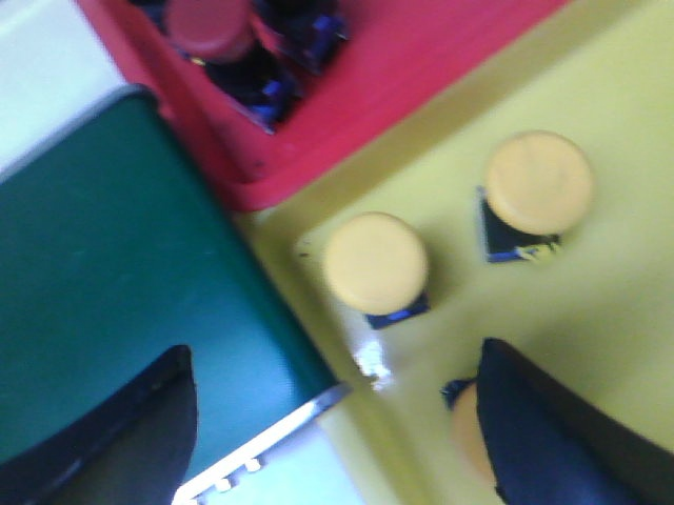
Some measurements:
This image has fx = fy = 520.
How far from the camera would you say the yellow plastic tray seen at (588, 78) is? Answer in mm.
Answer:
The yellow plastic tray seen at (588, 78) sits about 266 millimetres away.
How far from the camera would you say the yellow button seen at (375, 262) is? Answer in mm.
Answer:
The yellow button seen at (375, 262) sits about 188 millimetres away.
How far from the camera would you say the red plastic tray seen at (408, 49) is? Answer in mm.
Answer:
The red plastic tray seen at (408, 49) sits about 285 millimetres away.
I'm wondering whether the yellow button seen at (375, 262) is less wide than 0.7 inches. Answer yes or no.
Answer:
no
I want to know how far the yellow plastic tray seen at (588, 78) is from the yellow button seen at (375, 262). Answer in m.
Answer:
Somewhere around 0.165 metres.
